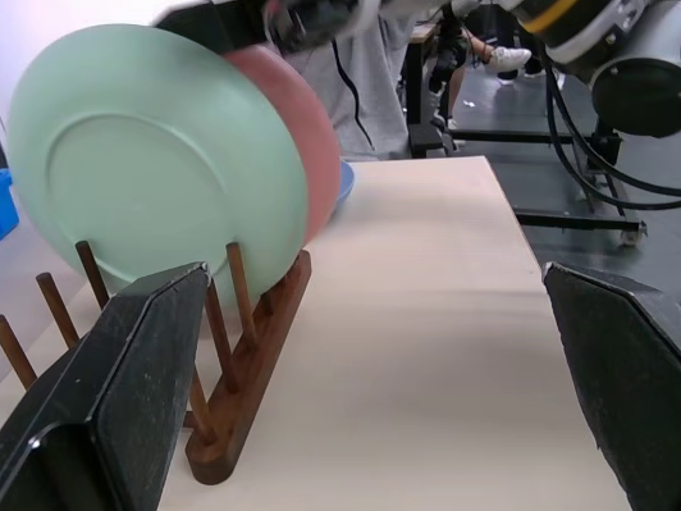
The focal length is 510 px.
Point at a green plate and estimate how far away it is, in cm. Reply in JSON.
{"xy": [147, 151], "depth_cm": 27.9}
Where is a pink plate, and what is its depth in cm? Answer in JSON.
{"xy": [283, 87], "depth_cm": 33.0}
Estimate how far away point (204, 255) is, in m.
0.312
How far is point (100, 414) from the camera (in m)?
0.060
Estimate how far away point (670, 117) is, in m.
0.311
